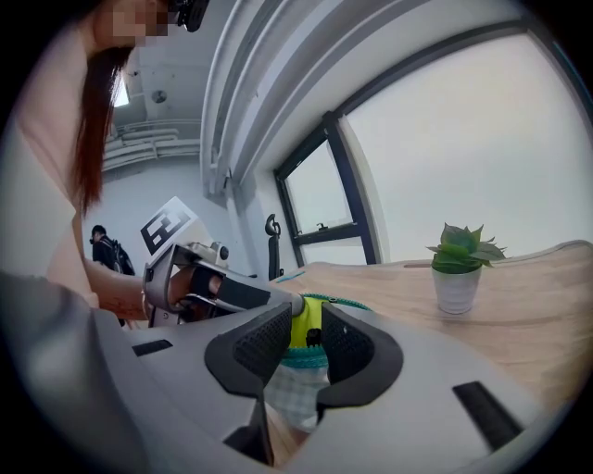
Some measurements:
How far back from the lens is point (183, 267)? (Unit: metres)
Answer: 0.120 metres
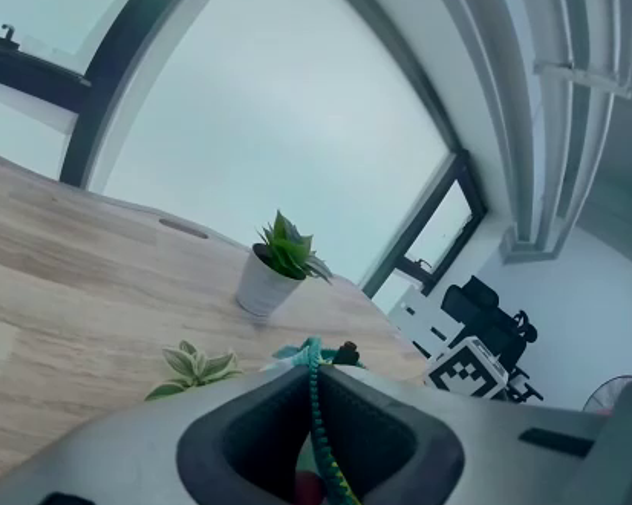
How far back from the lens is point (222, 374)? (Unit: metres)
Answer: 0.169 metres
